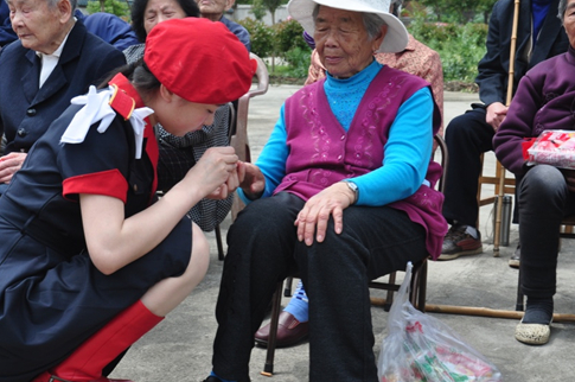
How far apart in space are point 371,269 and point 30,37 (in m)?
1.87

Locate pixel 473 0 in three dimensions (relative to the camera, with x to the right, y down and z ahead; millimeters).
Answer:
(8714, -8919, 37199)

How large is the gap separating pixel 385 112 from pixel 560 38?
2.34 metres

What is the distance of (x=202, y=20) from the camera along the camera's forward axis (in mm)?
2443

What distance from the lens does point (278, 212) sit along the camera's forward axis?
277cm

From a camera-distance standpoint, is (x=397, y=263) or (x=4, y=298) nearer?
(x=4, y=298)

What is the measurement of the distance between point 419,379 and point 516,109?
173 cm

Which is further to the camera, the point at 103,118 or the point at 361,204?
the point at 361,204

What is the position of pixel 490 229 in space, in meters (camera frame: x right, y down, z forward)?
(1.47, 0.28, 5.78)

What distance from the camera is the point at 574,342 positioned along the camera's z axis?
3.60 m

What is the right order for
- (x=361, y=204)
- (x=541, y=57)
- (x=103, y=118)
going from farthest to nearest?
(x=541, y=57), (x=361, y=204), (x=103, y=118)

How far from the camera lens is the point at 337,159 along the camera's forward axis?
300cm

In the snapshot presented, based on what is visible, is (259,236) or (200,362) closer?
(259,236)

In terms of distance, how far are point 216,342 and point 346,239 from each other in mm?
615

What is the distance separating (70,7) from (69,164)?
4.86 ft

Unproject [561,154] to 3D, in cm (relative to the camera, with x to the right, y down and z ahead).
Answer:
(123, -16, 360)

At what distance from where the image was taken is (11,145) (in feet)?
11.9

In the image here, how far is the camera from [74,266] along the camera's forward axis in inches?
97.6

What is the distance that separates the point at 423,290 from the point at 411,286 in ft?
1.15

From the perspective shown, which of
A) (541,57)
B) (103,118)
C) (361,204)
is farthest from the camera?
(541,57)

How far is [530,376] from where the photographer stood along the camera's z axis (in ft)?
10.5

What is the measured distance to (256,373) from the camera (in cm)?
320

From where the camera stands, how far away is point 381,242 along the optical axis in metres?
2.82
